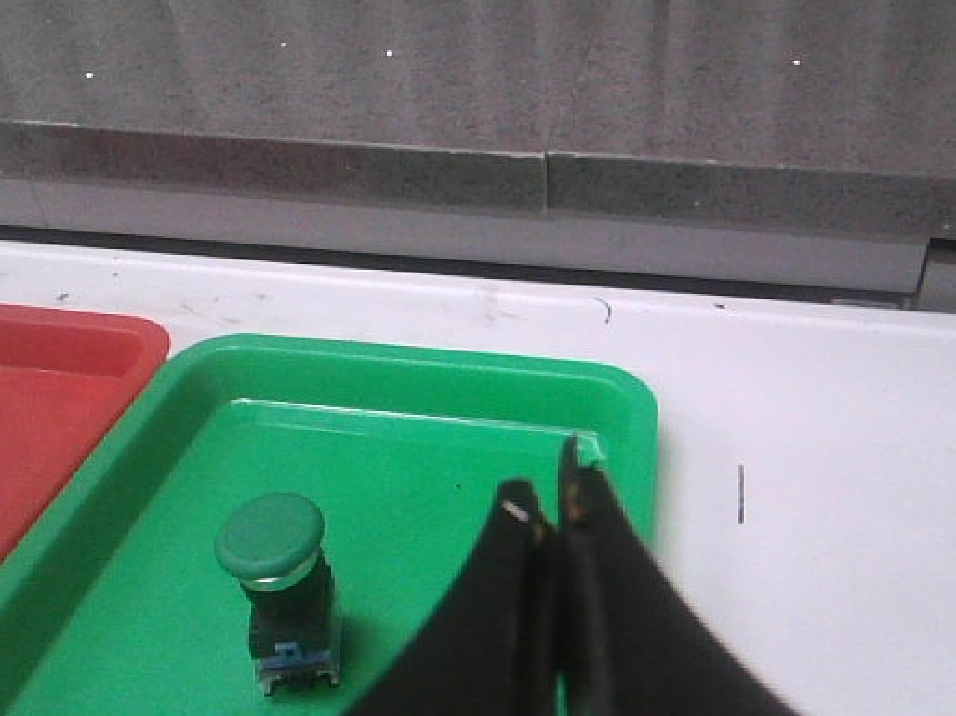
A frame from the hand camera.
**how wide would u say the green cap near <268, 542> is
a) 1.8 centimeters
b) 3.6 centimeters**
b) 3.6 centimeters

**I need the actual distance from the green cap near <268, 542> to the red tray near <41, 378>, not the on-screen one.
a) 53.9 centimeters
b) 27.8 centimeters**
b) 27.8 centimeters

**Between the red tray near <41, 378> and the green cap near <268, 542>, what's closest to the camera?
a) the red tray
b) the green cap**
b) the green cap

